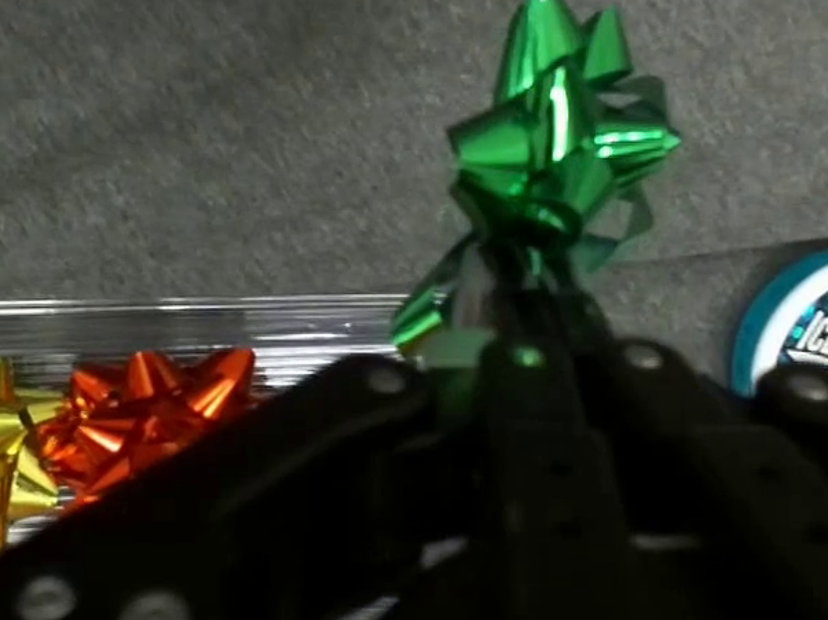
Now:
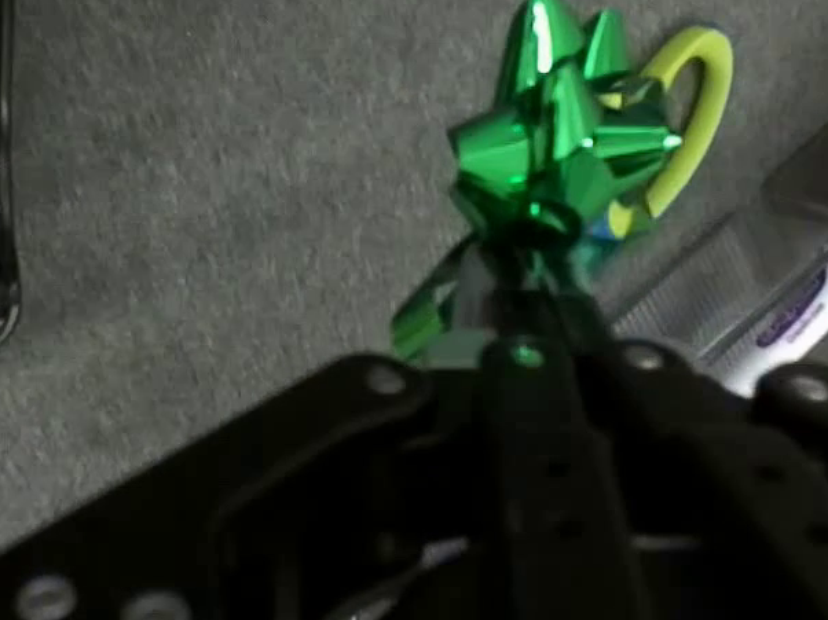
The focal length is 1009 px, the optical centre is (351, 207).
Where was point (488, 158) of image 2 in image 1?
moved
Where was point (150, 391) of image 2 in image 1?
out of view
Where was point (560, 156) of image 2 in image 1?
moved
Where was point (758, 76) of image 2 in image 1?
out of view
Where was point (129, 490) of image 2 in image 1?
on the gripper
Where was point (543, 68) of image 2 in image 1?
moved
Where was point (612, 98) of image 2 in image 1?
moved
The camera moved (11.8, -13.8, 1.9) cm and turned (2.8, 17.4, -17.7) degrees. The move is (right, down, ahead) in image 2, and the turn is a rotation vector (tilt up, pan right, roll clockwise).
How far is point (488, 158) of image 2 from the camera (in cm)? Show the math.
Same point in image 1: it moved, so can't triangulate
Estimated depth ~ 15.9 cm
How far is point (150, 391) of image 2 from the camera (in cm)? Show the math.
Same point in image 1: out of view, so can't triangulate
Estimated depth ~ 31.4 cm
